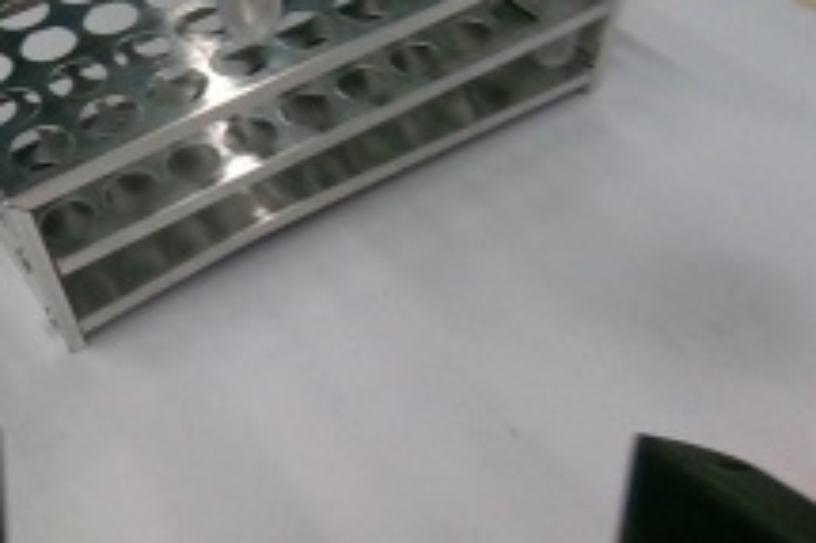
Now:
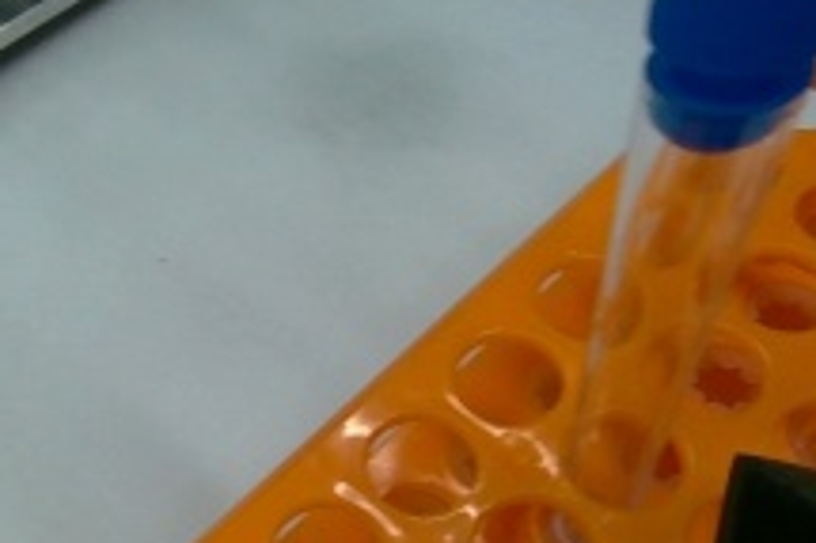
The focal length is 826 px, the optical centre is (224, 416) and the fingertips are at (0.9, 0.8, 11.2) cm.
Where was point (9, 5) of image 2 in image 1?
[415, 138]
